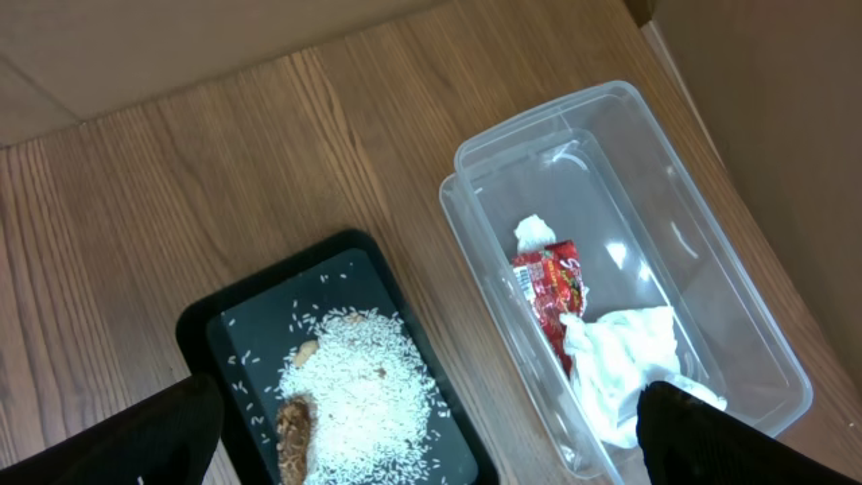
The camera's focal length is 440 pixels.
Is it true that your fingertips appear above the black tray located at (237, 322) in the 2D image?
no
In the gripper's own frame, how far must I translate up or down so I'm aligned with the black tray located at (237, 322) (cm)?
down: 17.0 centimetres
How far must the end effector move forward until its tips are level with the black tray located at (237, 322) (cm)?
25.9 centimetres
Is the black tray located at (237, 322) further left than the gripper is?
yes
